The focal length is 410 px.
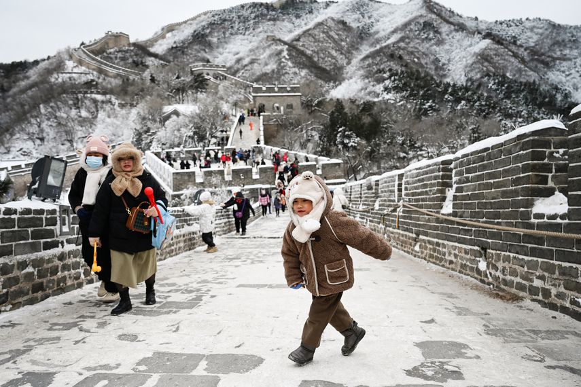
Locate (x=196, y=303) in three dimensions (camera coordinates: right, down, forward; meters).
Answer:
(-1.06, 1.25, 4.63)

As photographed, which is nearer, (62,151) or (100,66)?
(62,151)

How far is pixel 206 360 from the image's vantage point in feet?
9.37

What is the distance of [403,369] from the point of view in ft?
8.68

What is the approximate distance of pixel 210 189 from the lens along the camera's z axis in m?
31.1

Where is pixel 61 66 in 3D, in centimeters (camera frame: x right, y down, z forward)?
(-4411, -2454, 7850)

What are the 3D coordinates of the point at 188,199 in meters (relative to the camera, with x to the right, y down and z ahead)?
(-7.68, 0.49, 30.72)

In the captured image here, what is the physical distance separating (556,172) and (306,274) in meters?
3.14

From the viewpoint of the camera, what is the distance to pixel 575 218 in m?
3.67

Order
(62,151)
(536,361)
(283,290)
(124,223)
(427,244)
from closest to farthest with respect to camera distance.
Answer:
(536,361)
(124,223)
(283,290)
(427,244)
(62,151)

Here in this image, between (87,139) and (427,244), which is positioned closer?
(87,139)

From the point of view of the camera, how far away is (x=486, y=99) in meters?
57.5

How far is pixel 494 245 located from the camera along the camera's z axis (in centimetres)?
505

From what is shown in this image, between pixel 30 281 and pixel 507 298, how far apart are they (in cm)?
524

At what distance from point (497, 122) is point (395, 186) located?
46.3 meters

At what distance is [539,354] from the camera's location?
9.54ft

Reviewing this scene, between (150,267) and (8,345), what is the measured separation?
144cm

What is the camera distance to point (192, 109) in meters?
58.3

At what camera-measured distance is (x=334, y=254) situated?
2809 mm

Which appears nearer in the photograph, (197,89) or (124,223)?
(124,223)

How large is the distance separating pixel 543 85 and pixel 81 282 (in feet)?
300

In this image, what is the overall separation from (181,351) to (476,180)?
4454 mm

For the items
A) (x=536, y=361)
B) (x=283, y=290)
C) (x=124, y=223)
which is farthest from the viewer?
(x=283, y=290)
